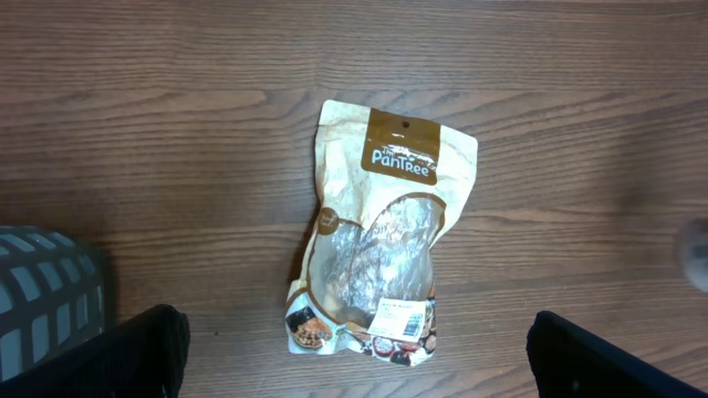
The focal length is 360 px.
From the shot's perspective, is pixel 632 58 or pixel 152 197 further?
pixel 632 58

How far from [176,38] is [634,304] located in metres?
0.540

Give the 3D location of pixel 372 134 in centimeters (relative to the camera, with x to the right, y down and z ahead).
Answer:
(1.4, -5.8, 31.7)

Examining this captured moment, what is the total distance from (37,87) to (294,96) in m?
0.214

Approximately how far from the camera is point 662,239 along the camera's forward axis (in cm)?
39.7

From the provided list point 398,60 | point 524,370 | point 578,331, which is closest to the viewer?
point 578,331

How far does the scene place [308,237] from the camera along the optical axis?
336mm

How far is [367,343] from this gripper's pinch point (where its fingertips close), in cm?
23.6

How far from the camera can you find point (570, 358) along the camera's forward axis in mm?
78

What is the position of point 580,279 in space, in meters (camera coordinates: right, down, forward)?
(0.240, 0.085, 0.382)

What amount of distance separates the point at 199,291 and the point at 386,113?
235 mm

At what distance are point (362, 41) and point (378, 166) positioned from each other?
126 mm

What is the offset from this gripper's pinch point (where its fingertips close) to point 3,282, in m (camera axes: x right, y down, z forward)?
(-0.184, 0.009, 0.092)

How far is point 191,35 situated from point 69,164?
15.3 centimetres

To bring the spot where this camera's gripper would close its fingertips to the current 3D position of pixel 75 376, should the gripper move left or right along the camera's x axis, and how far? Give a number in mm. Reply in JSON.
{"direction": "left", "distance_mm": 47}

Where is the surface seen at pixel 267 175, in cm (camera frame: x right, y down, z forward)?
(-8.2, -2.3, 32.9)

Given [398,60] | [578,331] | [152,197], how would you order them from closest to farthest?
[578,331]
[152,197]
[398,60]

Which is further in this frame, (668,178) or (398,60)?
(668,178)

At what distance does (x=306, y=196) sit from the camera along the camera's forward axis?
0.335 m

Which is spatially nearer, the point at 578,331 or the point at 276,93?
the point at 578,331

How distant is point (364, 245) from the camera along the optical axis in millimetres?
306

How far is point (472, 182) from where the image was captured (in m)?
0.340

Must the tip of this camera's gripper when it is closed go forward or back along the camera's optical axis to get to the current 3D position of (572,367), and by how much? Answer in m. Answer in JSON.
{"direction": "back", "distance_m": 0.018}

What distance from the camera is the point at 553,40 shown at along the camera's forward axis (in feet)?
1.213

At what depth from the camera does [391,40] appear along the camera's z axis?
1.127ft

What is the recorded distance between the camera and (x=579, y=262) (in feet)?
1.252

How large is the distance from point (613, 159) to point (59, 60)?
1.774 ft
